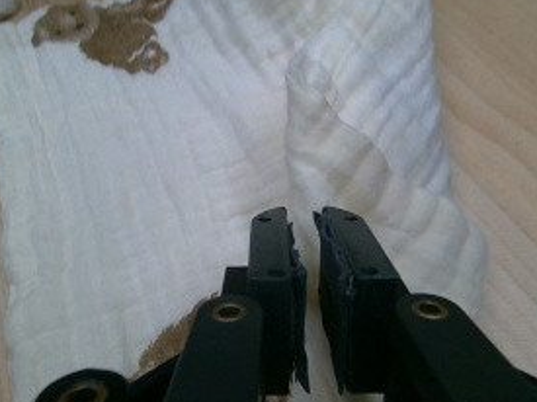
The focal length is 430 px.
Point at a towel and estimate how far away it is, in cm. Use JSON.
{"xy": [198, 100], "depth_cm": 18.2}
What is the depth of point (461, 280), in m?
0.12
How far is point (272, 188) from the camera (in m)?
0.16
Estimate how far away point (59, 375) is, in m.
0.13
